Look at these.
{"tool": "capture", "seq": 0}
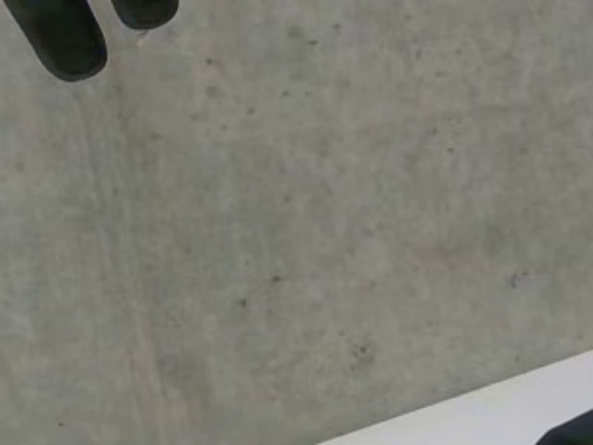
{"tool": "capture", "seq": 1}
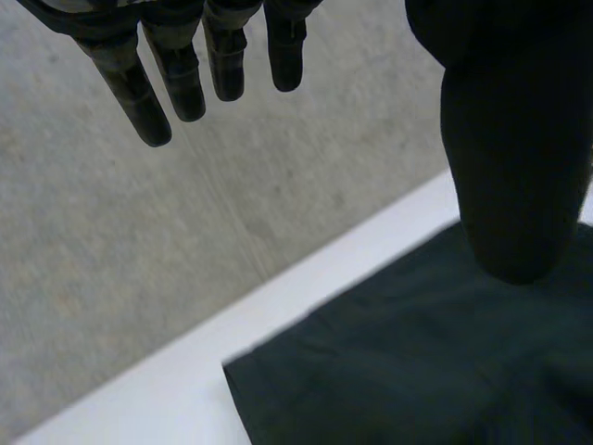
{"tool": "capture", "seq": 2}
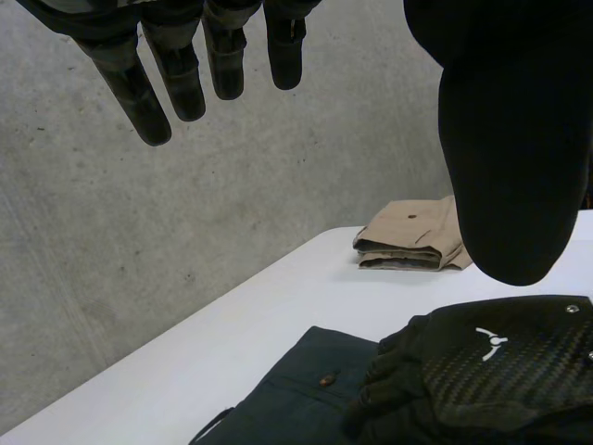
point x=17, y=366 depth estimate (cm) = 57.1
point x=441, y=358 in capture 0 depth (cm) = 80.9
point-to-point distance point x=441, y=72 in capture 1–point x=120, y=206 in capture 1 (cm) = 75.6
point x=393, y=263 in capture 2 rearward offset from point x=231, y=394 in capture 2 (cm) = 19.3
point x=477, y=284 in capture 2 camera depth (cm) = 50.9
